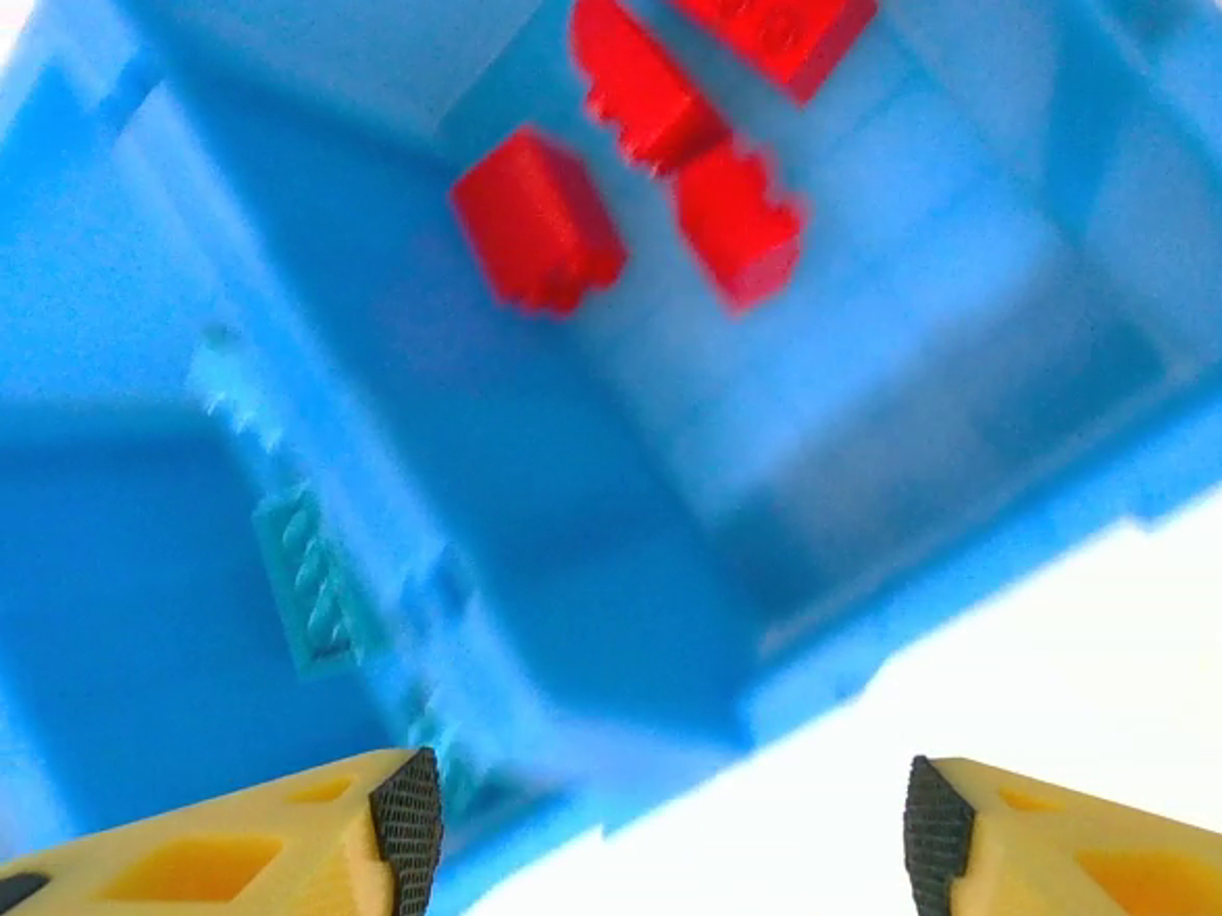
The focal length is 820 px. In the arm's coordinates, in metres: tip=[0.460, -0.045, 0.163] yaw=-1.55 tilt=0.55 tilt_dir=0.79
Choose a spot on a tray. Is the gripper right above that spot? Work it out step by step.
Tray: pixel (979, 490)
Where the gripper would land: (847, 612)
Error right in the picture ≈ 0.026 m
Error up in the picture ≈ 0.025 m
Picture right, in the arm's axes = (cos(yaw), sin(yaw)) = (cos(-1.55), sin(-1.55)) = (0.021, -1.000)
Picture up, in the arm's axes = (-sin(yaw), cos(yaw)) = (1.000, 0.021)
Move = error right × picture right + error up × picture up = 0.026 × (0.021, -1.000) + 0.025 × (1.000, 0.021) = (0.026, -0.025) m
Goal = tip + move = (0.460, -0.045) + (0.026, -0.025) = (0.486, -0.070) m
Length of the move = √(0.026² + (-0.025)²) = 0.036 m
Lined up (within 0.02 m)? 0.036 ≥ 0.02, so no
